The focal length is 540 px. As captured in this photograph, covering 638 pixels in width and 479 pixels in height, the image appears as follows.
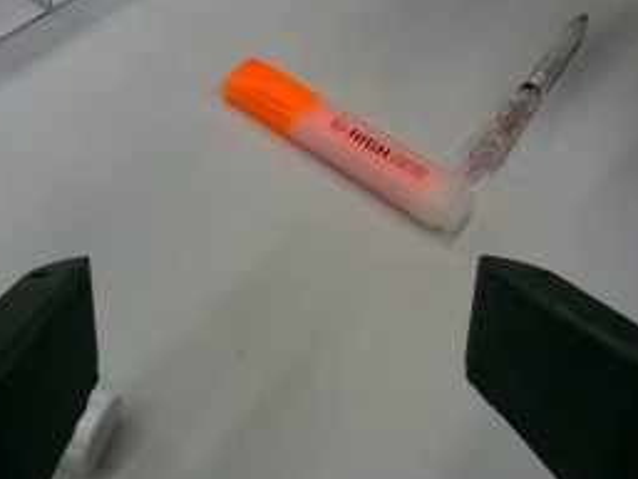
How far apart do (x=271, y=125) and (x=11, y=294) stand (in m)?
0.18

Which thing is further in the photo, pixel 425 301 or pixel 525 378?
pixel 425 301

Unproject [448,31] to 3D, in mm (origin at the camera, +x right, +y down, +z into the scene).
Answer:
(70, -115, 313)

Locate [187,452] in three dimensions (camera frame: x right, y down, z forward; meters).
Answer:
(-0.043, 0.069, 0.169)

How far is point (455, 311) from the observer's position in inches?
8.59

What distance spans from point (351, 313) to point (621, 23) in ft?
0.86

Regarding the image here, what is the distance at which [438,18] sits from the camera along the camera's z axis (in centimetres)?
31.7

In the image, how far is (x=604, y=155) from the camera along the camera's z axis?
282 mm

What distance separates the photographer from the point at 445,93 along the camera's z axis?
28.5 centimetres

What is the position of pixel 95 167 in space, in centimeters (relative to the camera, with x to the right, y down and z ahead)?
(-9.5, -3.1, 21.9)

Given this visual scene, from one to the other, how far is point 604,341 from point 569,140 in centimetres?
23.2

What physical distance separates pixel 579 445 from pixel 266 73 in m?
0.21

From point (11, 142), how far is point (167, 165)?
0.07 m

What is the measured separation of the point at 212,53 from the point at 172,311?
14.3 centimetres

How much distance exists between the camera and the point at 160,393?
176mm

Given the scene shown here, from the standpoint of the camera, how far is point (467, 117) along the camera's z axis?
278mm

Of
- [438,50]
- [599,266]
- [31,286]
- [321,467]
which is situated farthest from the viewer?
[438,50]

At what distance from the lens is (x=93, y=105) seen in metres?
0.24

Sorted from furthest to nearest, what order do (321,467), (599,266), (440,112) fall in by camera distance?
(440,112)
(599,266)
(321,467)

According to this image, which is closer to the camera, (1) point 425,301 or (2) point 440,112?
(1) point 425,301

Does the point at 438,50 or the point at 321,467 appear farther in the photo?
the point at 438,50

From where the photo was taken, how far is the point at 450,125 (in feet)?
0.89

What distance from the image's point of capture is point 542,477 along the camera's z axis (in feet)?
0.62
